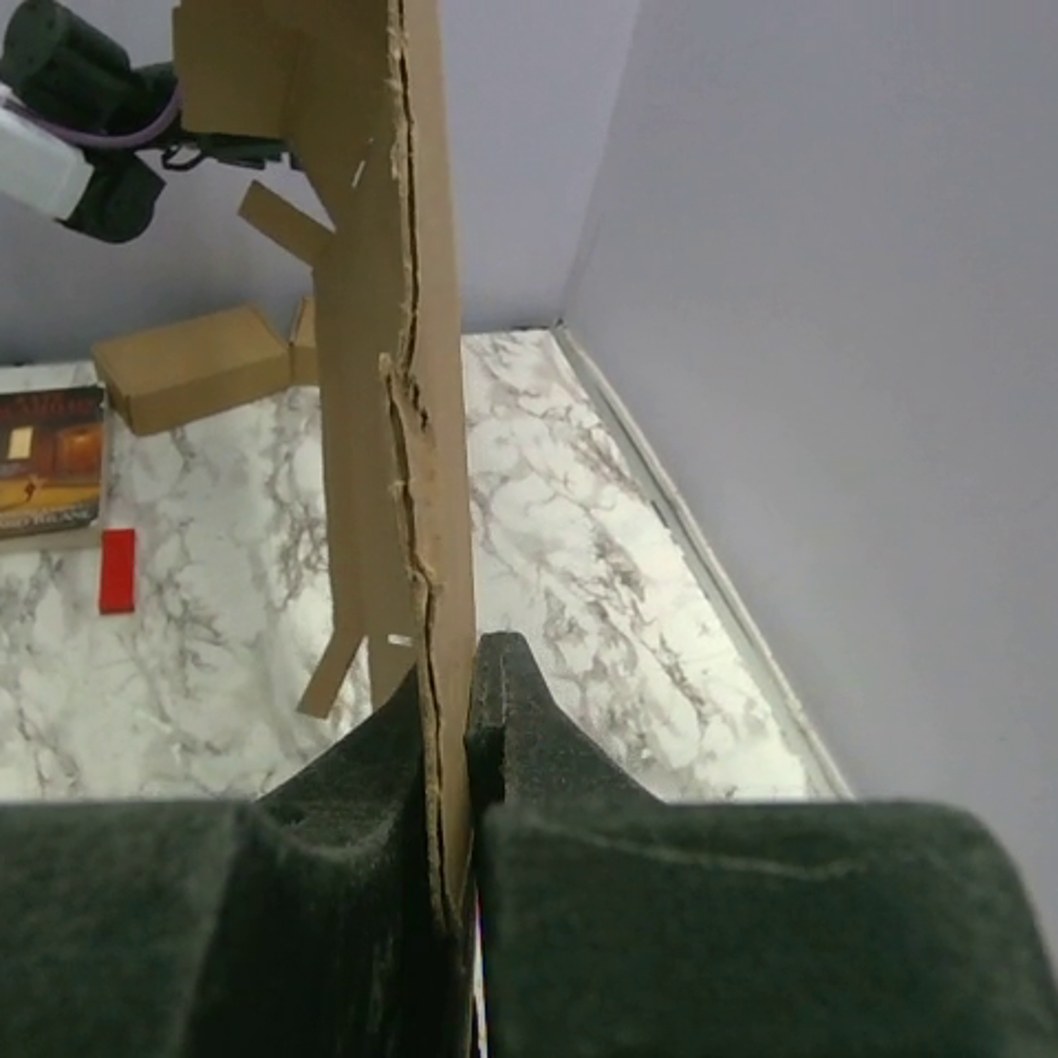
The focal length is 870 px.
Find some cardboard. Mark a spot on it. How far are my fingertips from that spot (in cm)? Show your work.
Where the fingertips would meet: pixel (477, 640), depth: about 14.9 cm
Cardboard: pixel (173, 375), depth: about 88.7 cm
Ahead = object depth - fingertip depth = 88.7 - 14.9 = 73.8 cm
Right of the fingertips: about -34.7 cm
Down from the fingertips: about -18.0 cm
Total distance = sqrt(ahead^2 + right^2 + down^2) = sqrt(73.8^2 + (-34.7)^2 + (-18.0)^2) = 83.5 cm
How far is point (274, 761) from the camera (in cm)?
69.9
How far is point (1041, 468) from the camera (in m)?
0.587
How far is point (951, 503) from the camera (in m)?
0.659
